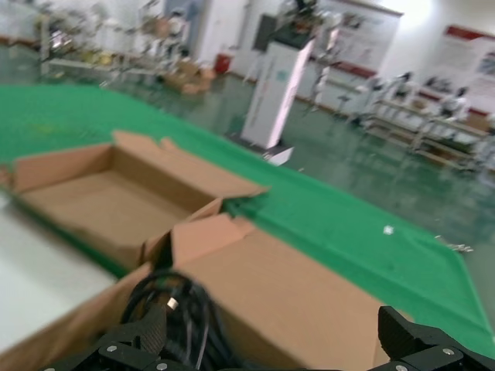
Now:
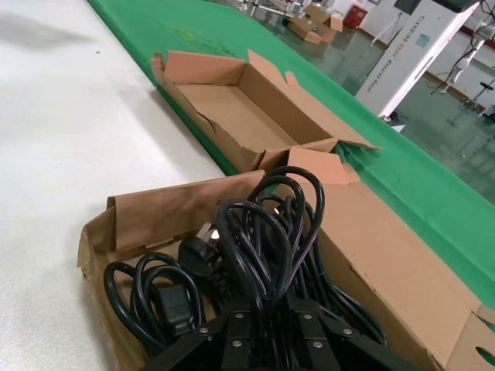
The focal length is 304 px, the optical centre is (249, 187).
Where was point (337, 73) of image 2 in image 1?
[222, 114]
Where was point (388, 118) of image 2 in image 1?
[276, 147]
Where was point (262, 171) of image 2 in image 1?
[147, 266]
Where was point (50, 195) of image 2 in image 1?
out of view
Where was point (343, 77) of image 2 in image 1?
[229, 117]
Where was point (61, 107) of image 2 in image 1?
out of view
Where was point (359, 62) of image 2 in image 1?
[238, 101]
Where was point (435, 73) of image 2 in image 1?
[302, 97]
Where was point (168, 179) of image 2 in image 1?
[38, 311]
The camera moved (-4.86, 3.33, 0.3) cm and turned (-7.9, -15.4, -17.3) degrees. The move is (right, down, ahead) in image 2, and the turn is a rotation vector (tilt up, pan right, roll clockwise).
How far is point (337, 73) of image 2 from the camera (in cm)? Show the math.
In image 1: (222, 114)
Lens distortion: small
With the camera's turn undone = (222, 114) rotated by (7.9, 15.4, 17.3) degrees = (335, 74)
Parallax in x = 335 - 337 = -2 px, too small to triangulate
Depth by eye ~ 395.9 cm
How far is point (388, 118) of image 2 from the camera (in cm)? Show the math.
In image 1: (276, 147)
Lens distortion: small
With the camera's turn undone = (276, 147) rotated by (7.9, 15.4, 17.3) degrees = (382, 123)
Parallax in x = 382 - 388 = -6 px, too small to triangulate
Depth by eye ~ 253.4 cm
